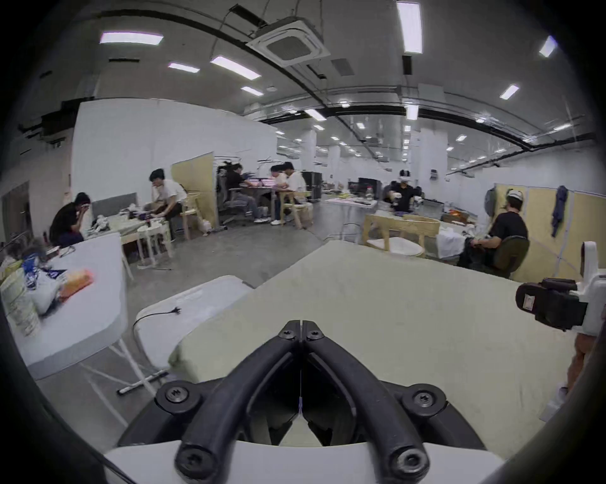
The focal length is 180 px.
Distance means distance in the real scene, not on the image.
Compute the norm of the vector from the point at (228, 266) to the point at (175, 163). 3.24 meters
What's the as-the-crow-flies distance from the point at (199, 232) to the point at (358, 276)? 2.99 meters
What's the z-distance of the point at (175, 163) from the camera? 3.17 meters
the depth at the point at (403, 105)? 4.30 meters
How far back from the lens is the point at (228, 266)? 1.84 meters
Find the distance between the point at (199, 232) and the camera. 2.88 meters
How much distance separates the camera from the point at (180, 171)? 3.12 meters
